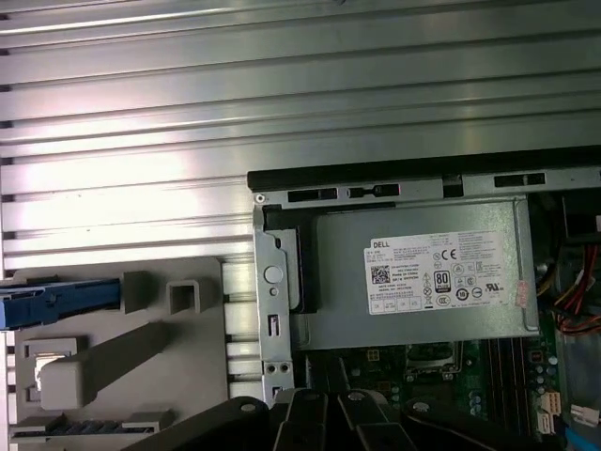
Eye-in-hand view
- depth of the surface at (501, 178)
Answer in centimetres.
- 20.0 centimetres.
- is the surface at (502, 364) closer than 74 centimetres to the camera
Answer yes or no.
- yes
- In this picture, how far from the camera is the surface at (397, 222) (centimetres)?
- About 21.0 centimetres from the camera.
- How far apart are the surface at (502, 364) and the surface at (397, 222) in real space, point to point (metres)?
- Around 0.221 metres.
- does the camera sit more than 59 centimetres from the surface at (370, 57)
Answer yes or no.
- no
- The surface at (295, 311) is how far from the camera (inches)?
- Approximately 7.9 inches.
